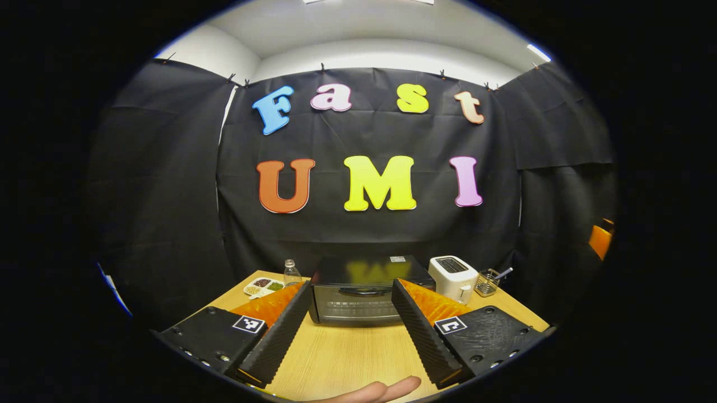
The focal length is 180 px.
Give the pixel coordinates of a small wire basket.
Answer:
(487, 282)

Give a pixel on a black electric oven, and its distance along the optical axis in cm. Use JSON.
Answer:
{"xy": [364, 291], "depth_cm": 36.3}

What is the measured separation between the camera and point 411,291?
11.9 centimetres

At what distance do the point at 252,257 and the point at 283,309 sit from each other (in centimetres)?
90.1

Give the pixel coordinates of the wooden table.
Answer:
(347, 358)

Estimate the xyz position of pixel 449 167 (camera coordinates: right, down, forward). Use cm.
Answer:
(46.7, -21.9, 79.1)

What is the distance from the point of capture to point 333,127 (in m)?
0.809

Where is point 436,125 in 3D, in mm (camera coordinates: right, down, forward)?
(433, -489, 804)

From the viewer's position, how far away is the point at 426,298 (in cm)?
10.4

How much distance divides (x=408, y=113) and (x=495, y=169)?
594 millimetres

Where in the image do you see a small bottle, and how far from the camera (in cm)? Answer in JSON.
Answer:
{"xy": [291, 274], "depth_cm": 46.5}

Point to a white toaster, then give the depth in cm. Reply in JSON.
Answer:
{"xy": [454, 277], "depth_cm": 41.8}

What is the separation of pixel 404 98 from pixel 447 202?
0.682 meters

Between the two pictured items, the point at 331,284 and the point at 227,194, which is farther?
the point at 227,194

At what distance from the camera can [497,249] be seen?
734 millimetres

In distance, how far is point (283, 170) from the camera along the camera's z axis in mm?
803

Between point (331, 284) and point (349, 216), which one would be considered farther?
point (349, 216)

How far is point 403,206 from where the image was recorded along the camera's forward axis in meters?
0.817

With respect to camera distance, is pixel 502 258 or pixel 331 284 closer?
pixel 331 284

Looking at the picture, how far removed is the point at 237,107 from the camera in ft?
2.428

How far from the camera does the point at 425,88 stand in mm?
801

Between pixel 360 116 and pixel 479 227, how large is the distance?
0.897 m
